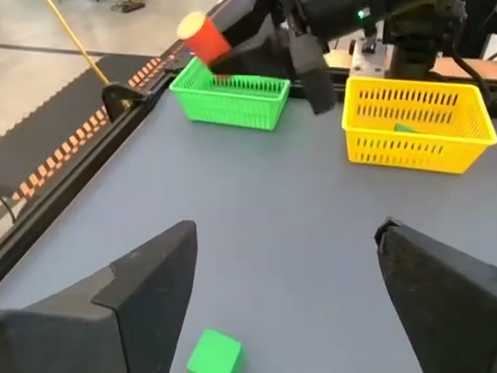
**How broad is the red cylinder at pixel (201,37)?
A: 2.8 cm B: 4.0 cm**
A

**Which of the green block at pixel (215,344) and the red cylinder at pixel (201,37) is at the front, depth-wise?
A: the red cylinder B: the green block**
B

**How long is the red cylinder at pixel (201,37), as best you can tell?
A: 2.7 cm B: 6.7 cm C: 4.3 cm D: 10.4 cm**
C

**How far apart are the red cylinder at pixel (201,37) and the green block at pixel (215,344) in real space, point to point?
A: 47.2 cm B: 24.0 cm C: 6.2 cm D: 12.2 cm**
B

